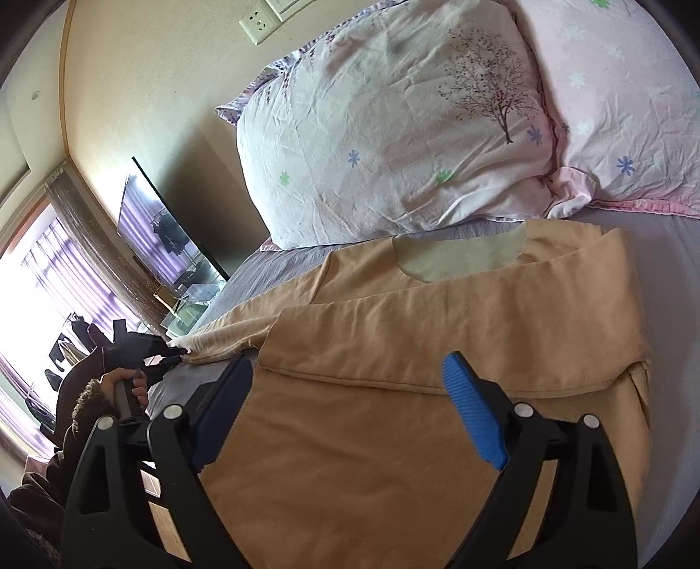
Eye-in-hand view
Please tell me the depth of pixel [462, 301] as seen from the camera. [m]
Approximately 0.228m.
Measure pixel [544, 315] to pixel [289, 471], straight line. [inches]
Approximately 9.5in.
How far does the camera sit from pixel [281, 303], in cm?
Approximately 36.8cm.
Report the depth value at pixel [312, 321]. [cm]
Approximately 30.1cm.
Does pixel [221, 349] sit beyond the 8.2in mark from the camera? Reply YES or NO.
YES.
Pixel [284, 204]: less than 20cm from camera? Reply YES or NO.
NO.
